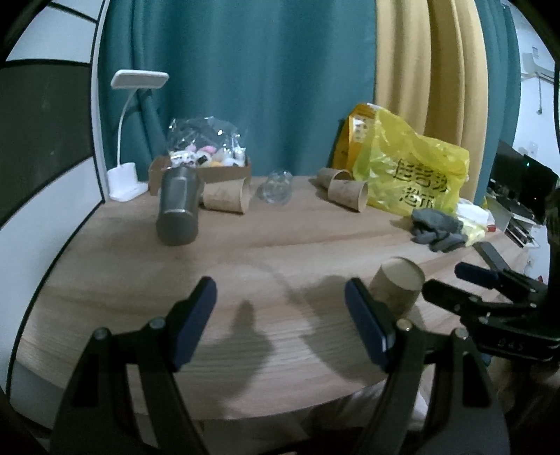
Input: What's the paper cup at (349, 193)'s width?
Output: 5.9 centimetres.
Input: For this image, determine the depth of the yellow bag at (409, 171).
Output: 47.0 centimetres.
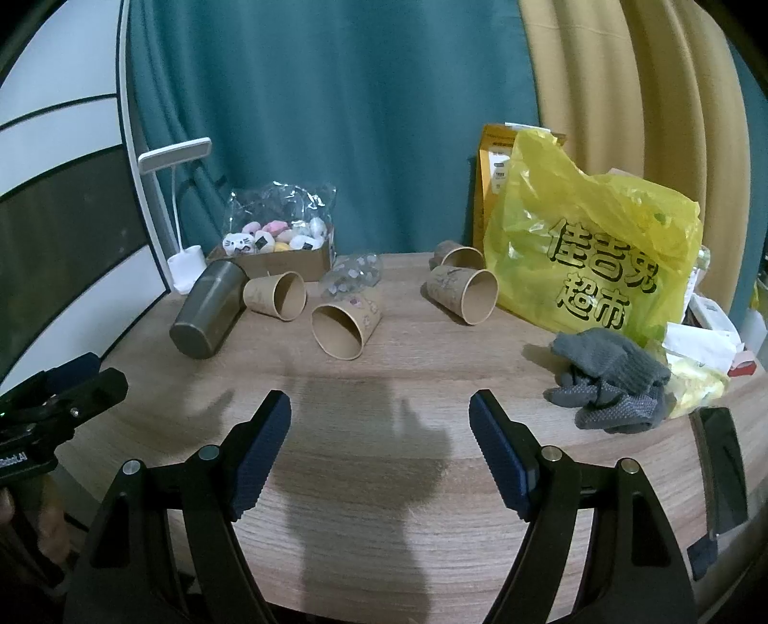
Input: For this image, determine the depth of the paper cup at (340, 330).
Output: 39.1 centimetres.
